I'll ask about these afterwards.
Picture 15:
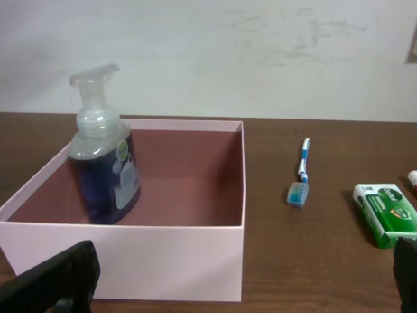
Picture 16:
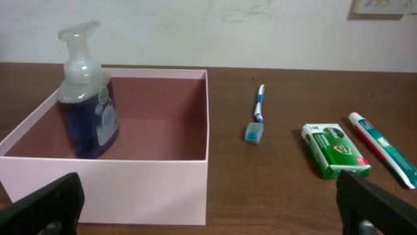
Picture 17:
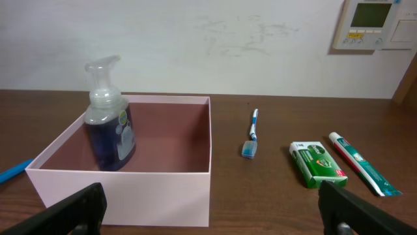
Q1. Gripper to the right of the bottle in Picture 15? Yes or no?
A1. Yes.

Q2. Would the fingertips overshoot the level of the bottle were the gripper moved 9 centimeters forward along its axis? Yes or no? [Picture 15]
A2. No.

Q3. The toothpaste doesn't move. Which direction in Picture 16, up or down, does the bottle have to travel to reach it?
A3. down

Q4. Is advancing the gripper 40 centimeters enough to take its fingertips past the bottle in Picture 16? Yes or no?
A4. Yes.

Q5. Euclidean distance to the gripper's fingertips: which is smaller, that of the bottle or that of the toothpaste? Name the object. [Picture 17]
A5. bottle

